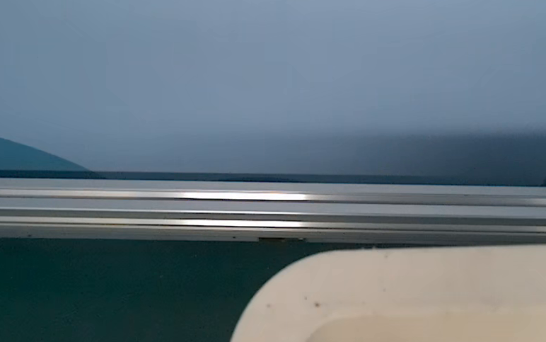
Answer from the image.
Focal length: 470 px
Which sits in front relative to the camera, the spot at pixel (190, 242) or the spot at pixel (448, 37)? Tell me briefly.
The spot at pixel (448, 37), it seems.
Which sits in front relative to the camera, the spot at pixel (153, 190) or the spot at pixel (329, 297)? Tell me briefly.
The spot at pixel (329, 297), it seems.
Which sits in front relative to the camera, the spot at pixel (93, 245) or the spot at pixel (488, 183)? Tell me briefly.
The spot at pixel (488, 183), it seems.
